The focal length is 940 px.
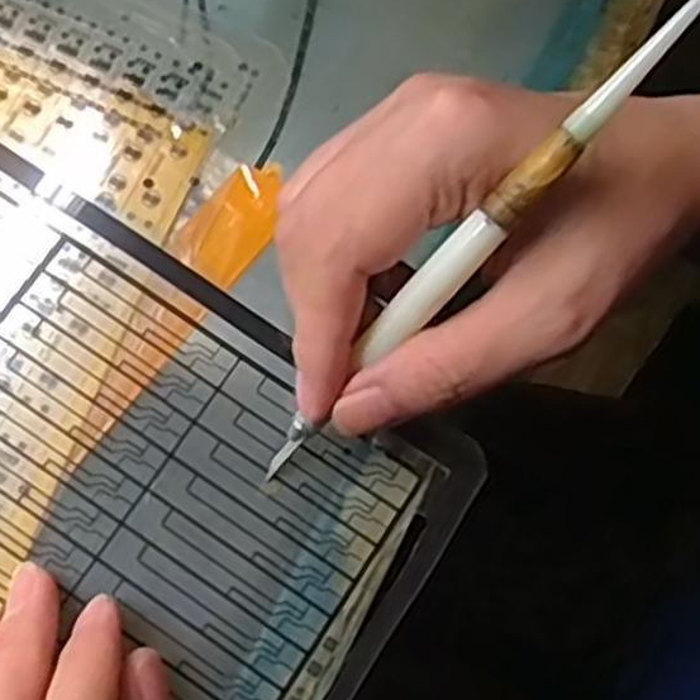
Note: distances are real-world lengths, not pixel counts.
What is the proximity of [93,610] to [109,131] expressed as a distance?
0.138 meters

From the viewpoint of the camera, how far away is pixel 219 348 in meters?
0.263

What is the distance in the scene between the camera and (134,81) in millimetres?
282

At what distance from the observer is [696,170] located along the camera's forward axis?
0.792ft

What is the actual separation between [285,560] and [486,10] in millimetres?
367

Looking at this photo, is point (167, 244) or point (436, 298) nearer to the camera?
point (436, 298)

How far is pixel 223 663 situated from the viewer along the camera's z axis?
0.241m

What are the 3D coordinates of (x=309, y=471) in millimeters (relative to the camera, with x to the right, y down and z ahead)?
(-11, 33, 257)

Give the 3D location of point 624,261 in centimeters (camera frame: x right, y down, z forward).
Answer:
(6.6, -2.1, 23.0)

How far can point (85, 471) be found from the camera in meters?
0.251

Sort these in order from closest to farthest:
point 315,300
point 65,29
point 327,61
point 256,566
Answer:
point 315,300 → point 256,566 → point 65,29 → point 327,61

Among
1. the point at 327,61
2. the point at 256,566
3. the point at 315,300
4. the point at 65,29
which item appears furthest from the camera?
the point at 327,61

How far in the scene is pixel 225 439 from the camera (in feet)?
0.844

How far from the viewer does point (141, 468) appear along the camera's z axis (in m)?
0.253

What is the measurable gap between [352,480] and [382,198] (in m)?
0.081

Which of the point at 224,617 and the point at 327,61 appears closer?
the point at 224,617

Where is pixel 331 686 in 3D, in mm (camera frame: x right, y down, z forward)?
(-5, 88, 245)

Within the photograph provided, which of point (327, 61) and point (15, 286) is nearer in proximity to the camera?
point (15, 286)

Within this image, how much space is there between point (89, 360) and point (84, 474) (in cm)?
3.1

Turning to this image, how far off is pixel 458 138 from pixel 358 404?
68 mm

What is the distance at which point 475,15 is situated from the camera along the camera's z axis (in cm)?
51.3

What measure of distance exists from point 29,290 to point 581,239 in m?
0.148

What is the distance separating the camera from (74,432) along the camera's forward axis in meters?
0.253
